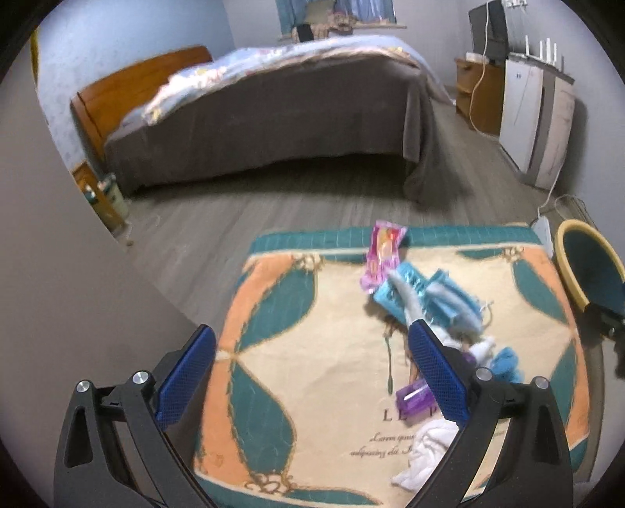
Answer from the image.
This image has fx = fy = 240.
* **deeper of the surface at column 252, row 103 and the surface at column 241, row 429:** the surface at column 252, row 103
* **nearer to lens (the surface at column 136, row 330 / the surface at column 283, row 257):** the surface at column 136, row 330
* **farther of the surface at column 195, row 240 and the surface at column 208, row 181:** the surface at column 208, row 181
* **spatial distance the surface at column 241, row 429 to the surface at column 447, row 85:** 3434 millimetres
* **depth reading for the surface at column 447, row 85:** 2051 millimetres
